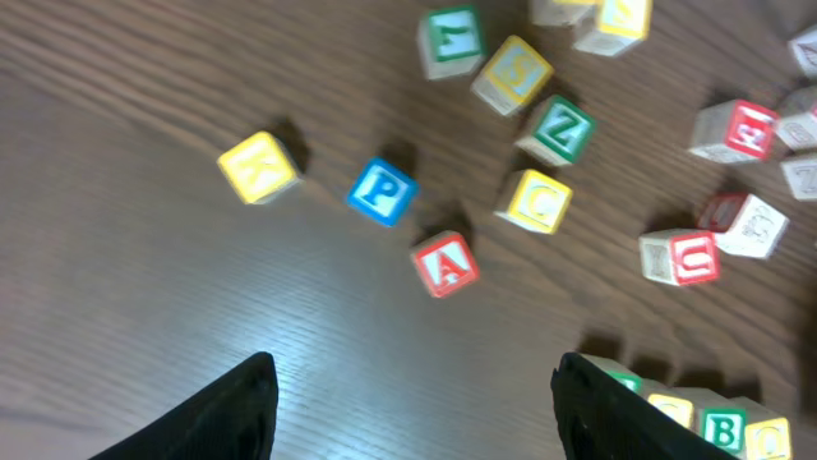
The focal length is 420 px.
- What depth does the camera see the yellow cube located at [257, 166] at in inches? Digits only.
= 9.0
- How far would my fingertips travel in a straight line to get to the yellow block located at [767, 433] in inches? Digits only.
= 11.9
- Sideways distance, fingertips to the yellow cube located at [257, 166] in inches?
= 3.3 to the left
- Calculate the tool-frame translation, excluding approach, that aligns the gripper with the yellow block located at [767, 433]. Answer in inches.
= 9.1 to the right, 6.4 down
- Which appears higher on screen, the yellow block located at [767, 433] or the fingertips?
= the fingertips
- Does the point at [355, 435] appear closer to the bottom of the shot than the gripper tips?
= yes
